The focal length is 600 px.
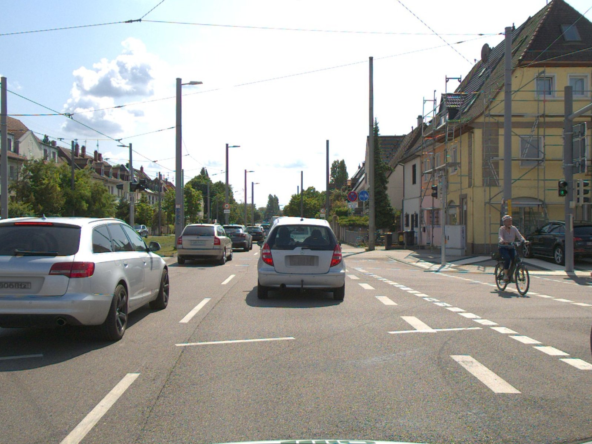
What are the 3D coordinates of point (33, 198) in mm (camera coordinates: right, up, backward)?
(-26842, 2298, -61164)

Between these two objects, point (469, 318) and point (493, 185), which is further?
point (493, 185)

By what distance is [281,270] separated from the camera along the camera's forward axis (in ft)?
36.4

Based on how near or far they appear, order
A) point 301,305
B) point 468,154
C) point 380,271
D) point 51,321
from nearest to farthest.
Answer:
point 51,321
point 301,305
point 380,271
point 468,154

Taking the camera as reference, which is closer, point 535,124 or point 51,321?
point 51,321

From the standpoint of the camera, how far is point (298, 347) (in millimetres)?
7150

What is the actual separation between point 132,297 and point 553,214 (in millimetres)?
25768

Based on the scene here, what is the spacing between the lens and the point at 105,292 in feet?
22.2

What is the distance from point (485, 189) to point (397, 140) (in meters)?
40.8

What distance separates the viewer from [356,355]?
668cm

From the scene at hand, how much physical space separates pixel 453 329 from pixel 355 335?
1.54 meters

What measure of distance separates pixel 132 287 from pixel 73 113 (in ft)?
58.5

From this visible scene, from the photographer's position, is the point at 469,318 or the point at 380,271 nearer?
the point at 469,318

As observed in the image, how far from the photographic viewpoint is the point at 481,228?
2918cm

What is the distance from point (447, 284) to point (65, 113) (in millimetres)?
16486

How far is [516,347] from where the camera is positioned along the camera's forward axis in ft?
23.9

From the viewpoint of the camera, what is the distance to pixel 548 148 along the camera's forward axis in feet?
95.8

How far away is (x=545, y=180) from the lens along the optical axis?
94.5 feet

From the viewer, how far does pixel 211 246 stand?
2105cm

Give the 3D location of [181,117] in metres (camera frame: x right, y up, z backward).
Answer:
(-6.07, 5.29, -31.75)

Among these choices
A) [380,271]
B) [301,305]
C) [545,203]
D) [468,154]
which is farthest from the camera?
[468,154]

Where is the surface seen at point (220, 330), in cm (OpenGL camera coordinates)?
(-100, -136, -786)

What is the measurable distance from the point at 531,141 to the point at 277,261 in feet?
73.1
